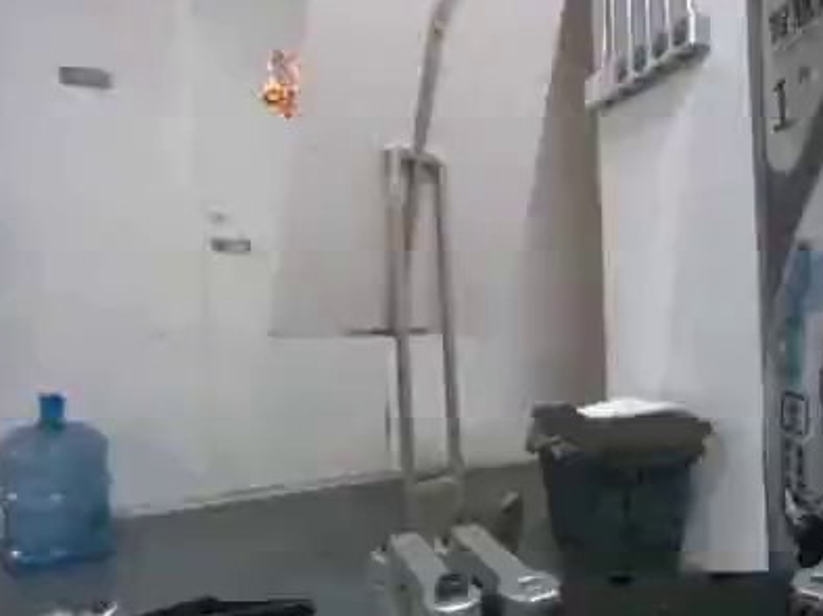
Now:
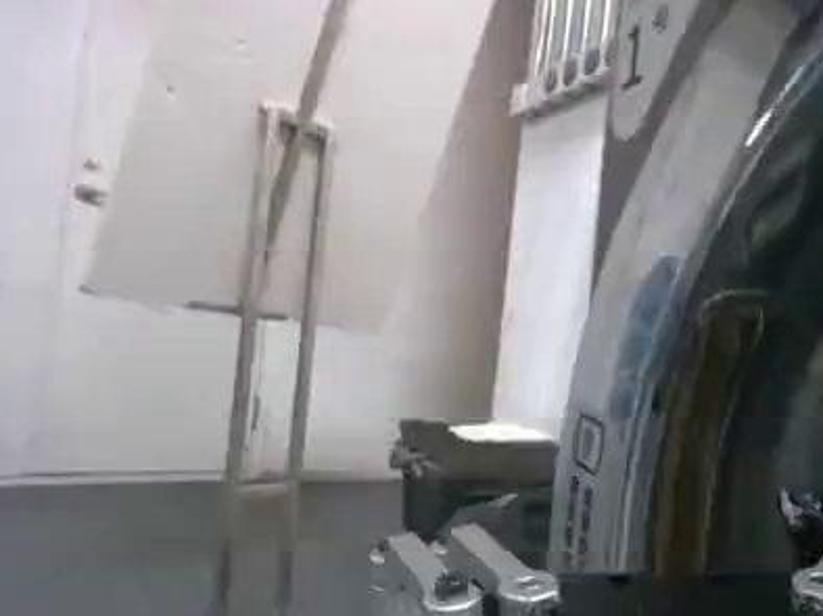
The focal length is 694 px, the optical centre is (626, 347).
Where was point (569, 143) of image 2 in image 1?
[645, 124]
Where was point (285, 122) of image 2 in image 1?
[405, 158]
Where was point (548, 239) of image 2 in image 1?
[638, 222]
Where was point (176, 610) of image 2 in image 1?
[369, 597]
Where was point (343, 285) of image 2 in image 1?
[470, 295]
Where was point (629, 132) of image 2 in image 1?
[788, 165]
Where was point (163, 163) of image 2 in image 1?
[314, 213]
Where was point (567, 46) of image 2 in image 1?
[631, 34]
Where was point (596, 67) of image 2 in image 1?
[665, 50]
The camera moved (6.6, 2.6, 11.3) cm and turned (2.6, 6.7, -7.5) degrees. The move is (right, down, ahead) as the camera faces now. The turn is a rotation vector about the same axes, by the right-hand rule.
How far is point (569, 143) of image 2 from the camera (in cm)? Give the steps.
In image 1: (645, 124)
Lens distortion: small
Without the rotation = (645, 124) rotated by (-2.6, -6.7, 7.5) degrees = (591, 157)
Shift in x = 591 - 569 = 22 px
Pixels from centre = 591 - 626 = -35 px
Depth = (focal length * move right - pixels from centre * move ahead) / shift = (694 * 6.6 - (-35) * 11.3) / 22 = (4580.4 - (-395.5)) / 22 = 4975.9 / 22 = 226.2 cm
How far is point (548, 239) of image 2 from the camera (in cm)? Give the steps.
In image 1: (638, 222)
Lens distortion: small
Without the rotation = (638, 222) rotated by (-2.6, -6.7, 7.5) degrees = (571, 251)
Shift in x = 571 - 548 = 23 px
Pixels from centre = 571 - 626 = -55 px
Depth = (focal length * move right - pixels from centre * move ahead) / shift = (694 * 6.6 - (-55) * 11.3) / 23 = (4580.4 - (-621.5)) / 23 = 5201.9 / 23 = 226.2 cm
